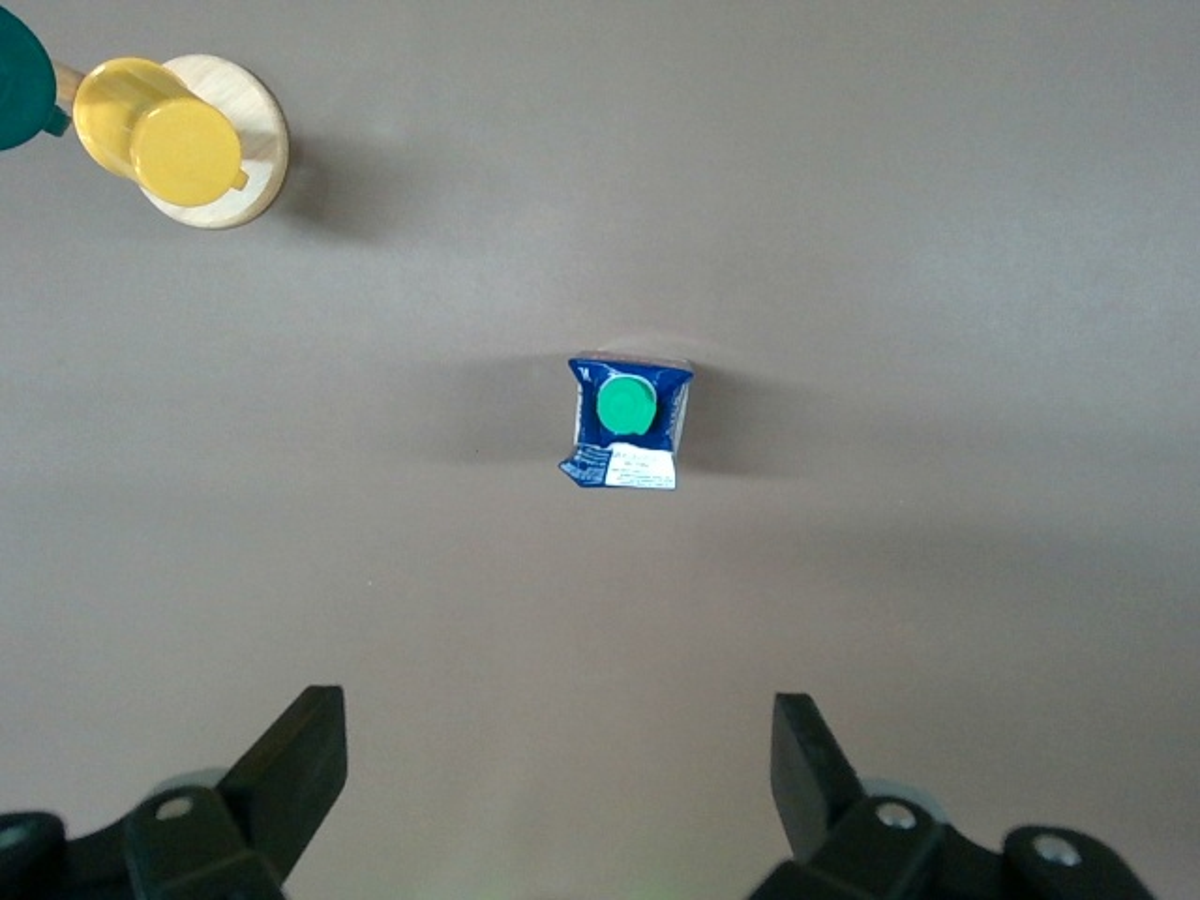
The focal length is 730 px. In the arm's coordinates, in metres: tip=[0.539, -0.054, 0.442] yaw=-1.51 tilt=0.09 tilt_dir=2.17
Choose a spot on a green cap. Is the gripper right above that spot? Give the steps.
Green cap: pixel (627, 402)
Spot straight below the gripper: (633, 461)
Gap right in the picture ≈ 0.005 m
Gap up in the picture ≈ 0.062 m
Picture right, in the arm's axes = (cos(yaw), sin(yaw)) = (cos(-1.51), sin(-1.51)) = (0.061, -0.998)
Picture up, in the arm's axes = (-sin(yaw), cos(yaw)) = (0.998, 0.061)
Move = gap right × picture right + gap up × picture up = 0.005 × (0.061, -0.998) + 0.062 × (0.998, 0.061) = (0.062, -0.001) m
Goal = tip + move = (0.539, -0.054) + (0.062, -0.001) = (0.601, -0.055) m
Length of the move = √(0.062² + (-0.001)²) = 0.062 m
Lined up (within 0.02 m)? 0.062 ≥ 0.02, so no
